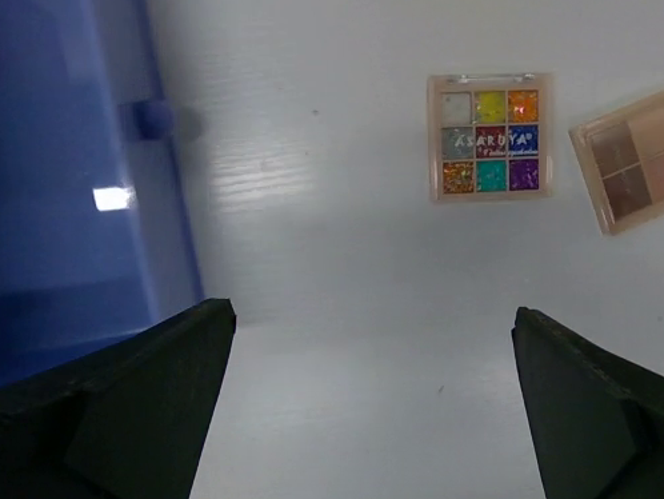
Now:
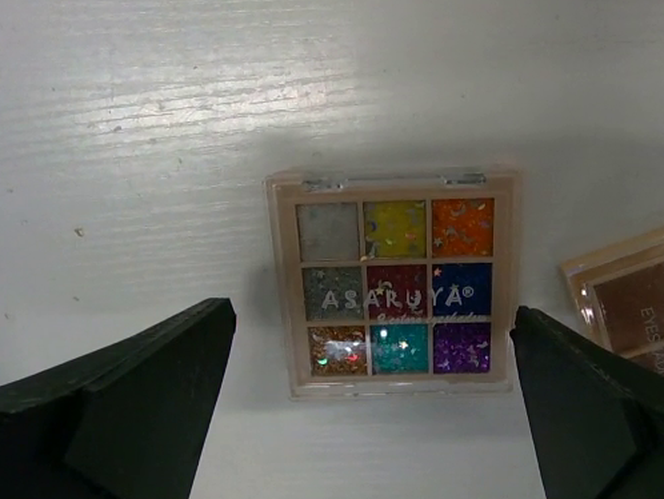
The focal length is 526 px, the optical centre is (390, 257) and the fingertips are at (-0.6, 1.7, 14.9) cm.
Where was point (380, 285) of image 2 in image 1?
[481, 138]
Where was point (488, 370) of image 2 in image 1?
[537, 188]
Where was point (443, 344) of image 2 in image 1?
[514, 172]
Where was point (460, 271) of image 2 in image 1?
[522, 129]
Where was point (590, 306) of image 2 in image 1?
[587, 148]
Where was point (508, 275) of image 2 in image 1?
[546, 131]
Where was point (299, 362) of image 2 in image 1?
[438, 184]
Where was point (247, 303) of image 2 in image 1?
[410, 150]
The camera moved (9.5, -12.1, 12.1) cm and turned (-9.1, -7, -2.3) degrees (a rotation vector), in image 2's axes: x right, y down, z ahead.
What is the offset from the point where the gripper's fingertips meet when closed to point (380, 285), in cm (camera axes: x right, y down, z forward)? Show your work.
Same point in image 1: (481, 138)
Lens distortion: small
With the camera's turn undone = (481, 138) rotated by (9.1, 7, 2.3) degrees = (563, 46)
Parallax in y = 46 - 285 = -239 px
Pixels from centre = 46 - 257 = -211 px
Depth = (focal length * move down - pixels from centre * move ahead) / parallax = (526 * (-12.1) - (-211) * 12.1) / (-239) = (-6364.6 - (-2553.1)) / (-239) = -3811.5 / (-239) = 15.9 cm
Right of the camera = (x - centre x) * depth / focal length = (380 - 390) * 15.9 / 526 = -0.3 cm
Down from the camera = (y - centre y) * depth / focal length = (285 - 257) * 15.9 / 526 = 0.8 cm
Offset = (right, down, depth) - fingertips = (-0.3, 0.8, 15.9) - (-0.6, 1.7, 14.9) = (0.3, -0.9, 1.0) cm
Would closing now pinch that exact spot? maybe
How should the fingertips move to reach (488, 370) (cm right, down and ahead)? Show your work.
Same point in image 1: (537, 188)
Lens distortion: small
With the camera's turn undone = (537, 188) rotated by (9.1, 7, 2.3) degrees = (620, 103)
Parallax in y = 103 - 370 = -267 px
Pixels from centre = 103 - 257 = -154 px
Depth = (focal length * move down - pixels from centre * move ahead) / parallax = (526 * (-12.1) - (-154) * 12.1) / (-267) = (-6364.6 - (-1863.4)) / (-267) = -4501.2 / (-267) = 16.9 cm
Right of the camera = (x - centre x) * depth / focal length = (488 - 390) * 16.9 / 526 = 3.1 cm
Down from the camera = (y - centre y) * depth / focal length = (370 - 257) * 16.9 / 526 = 3.6 cm
Offset = (right, down, depth) - fingertips = (3.1, 3.6, 16.9) - (-0.6, 1.7, 14.9) = (3.7, 1.9, 2.0) cm
Would closing now pinch that exact spot? no
